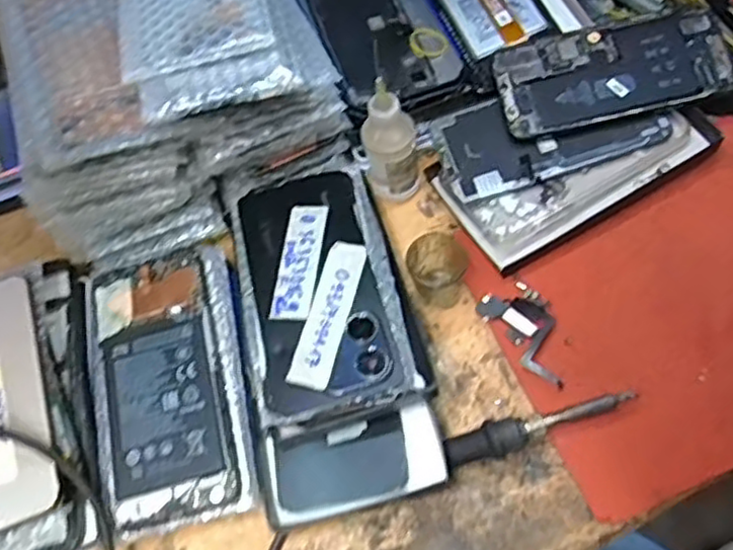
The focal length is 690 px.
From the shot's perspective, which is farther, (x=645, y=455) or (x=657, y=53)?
(x=657, y=53)

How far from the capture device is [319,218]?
1.448 feet

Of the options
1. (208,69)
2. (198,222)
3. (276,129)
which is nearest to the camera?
(208,69)

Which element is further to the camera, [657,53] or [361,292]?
[657,53]

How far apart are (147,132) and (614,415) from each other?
0.315m

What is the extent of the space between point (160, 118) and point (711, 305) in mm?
348

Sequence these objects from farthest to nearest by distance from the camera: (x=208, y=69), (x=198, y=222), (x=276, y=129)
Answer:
(x=198, y=222)
(x=276, y=129)
(x=208, y=69)

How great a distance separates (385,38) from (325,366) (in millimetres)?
253

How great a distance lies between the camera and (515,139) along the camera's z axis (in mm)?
473

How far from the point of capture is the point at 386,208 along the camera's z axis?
0.493 m

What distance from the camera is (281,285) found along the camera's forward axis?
0.421m

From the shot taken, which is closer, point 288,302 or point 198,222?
point 288,302

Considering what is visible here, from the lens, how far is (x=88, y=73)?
1.346 ft

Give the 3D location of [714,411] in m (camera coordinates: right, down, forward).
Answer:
(0.199, 0.078, 0.398)

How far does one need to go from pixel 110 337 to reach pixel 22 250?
121mm

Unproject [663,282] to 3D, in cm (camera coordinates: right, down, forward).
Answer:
(18.8, 0.4, 43.7)

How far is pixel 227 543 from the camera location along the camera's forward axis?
41.0 centimetres

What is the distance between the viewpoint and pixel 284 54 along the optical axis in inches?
15.38

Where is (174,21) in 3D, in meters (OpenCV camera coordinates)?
(-0.109, -0.144, 0.387)

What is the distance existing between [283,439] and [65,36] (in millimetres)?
282

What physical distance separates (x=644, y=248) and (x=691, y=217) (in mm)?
39

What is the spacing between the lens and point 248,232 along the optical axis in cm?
44.6

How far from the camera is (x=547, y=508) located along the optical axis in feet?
1.289
